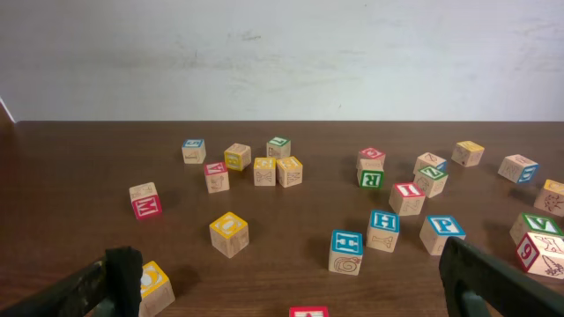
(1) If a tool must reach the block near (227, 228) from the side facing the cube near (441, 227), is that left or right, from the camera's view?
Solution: Right.
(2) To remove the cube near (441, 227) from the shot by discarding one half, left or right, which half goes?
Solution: Right.
